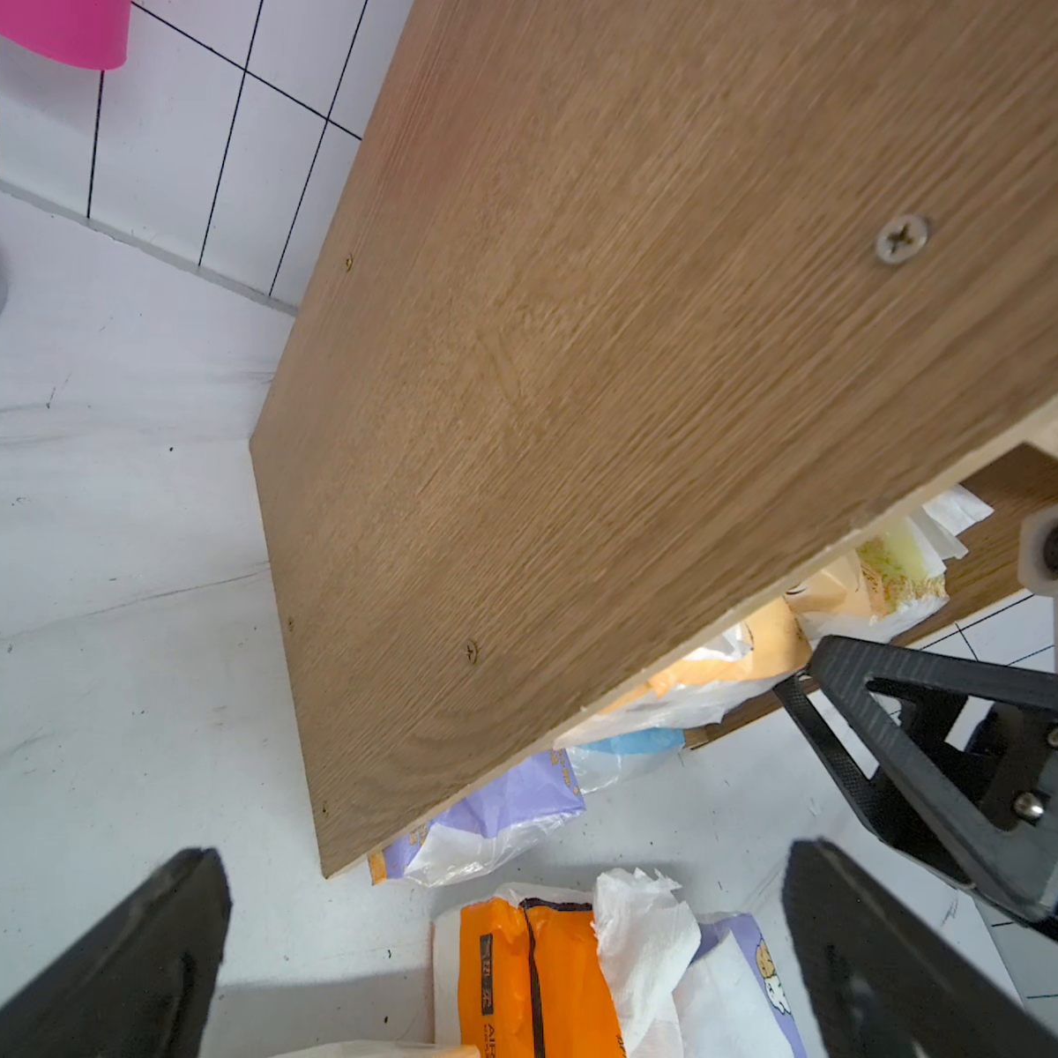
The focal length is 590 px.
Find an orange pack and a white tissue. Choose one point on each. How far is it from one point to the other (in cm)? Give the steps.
Orange pack: pixel (533, 997), depth ≈ 25.2 cm
White tissue: pixel (645, 927), depth ≈ 26.8 cm
Gap across the image ≈ 5.5 cm
Depth gap = 26.8 - 25.2 = 1.6 cm
Straight-line distance = sqrt(gap across the image^2 + depth gap^2) = sqrt(5.5^2 + 1.6^2) = 5.7 cm
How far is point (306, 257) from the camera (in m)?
0.497
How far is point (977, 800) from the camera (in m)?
0.191
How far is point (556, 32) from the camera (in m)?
0.187
